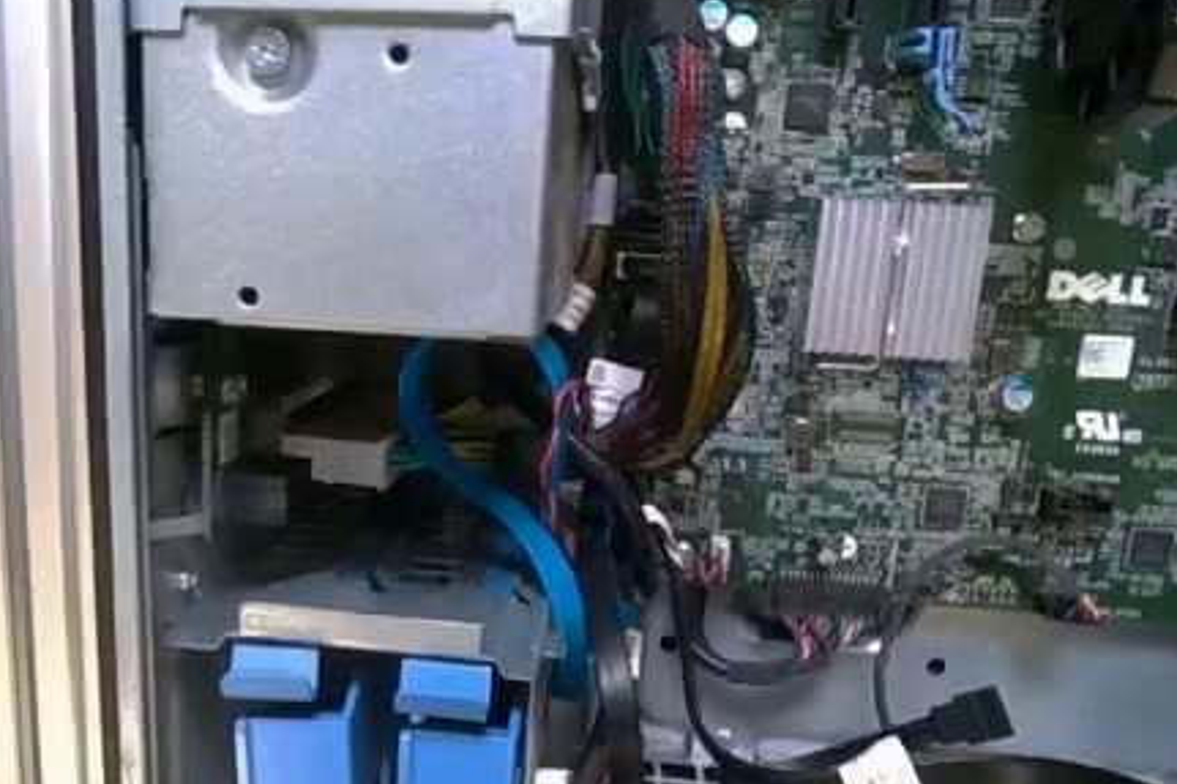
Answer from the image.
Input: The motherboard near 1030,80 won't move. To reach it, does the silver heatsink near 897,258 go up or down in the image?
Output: Up
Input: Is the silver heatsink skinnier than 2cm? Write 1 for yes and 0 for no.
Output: 0
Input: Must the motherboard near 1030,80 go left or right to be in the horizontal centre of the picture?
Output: Left
